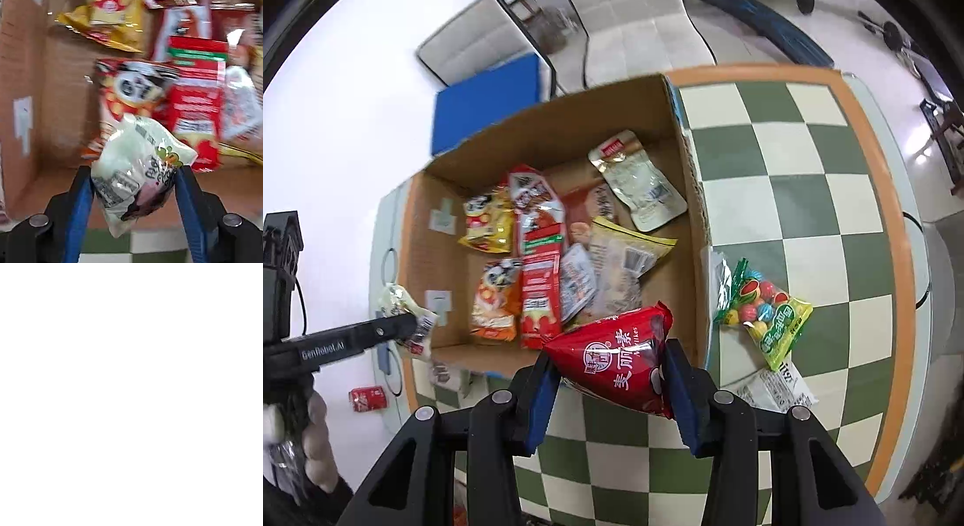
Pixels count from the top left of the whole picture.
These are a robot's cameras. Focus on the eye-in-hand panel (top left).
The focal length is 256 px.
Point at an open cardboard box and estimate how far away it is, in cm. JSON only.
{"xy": [32, 114], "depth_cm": 20.9}
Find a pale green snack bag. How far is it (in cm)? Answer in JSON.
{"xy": [138, 176], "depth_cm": 11.5}
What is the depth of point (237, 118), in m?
0.239
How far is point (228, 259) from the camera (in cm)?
6.3
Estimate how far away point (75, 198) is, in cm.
9.5
